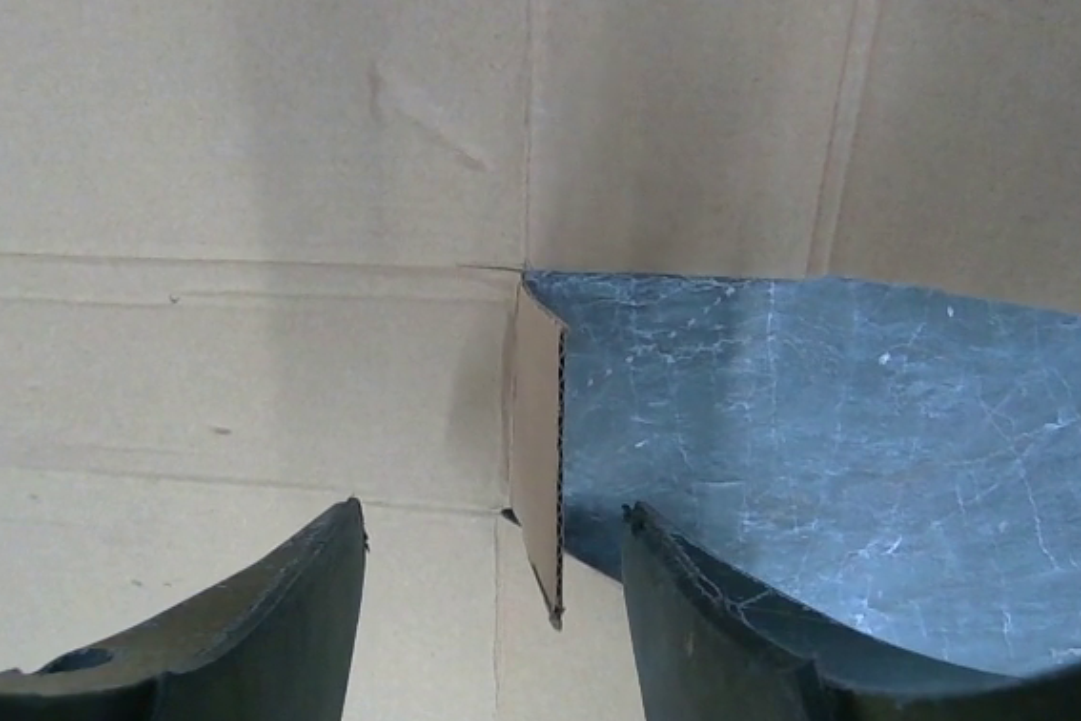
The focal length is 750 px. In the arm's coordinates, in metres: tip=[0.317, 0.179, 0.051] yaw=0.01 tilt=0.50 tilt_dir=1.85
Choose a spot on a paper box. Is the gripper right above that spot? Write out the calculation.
Paper box: at (195, 380)
Spot straight below the gripper: (511, 451)
Gap right in the picture ≈ -0.081 m
Gap up in the picture ≈ 0.014 m
Picture right, in the arm's axes = (cos(yaw), sin(yaw)) = (cos(0.01), sin(0.01)) = (1.000, 0.010)
Picture up, in the arm's axes = (-sin(yaw), cos(yaw)) = (-0.010, 1.000)
Move = gap right * picture right + gap up * picture up = -0.081 * (1.000, 0.010) + 0.014 * (-0.010, 1.000) = (-0.081, 0.013) m
Target = tip + move = (0.317, 0.179) + (-0.081, 0.013) = (0.236, 0.192) m
Distance to move = sqrt((-0.081)^2 + 0.013^2) = 0.082 m
Lined up (within 0.02 m)? 0.082 >= 0.02, so no
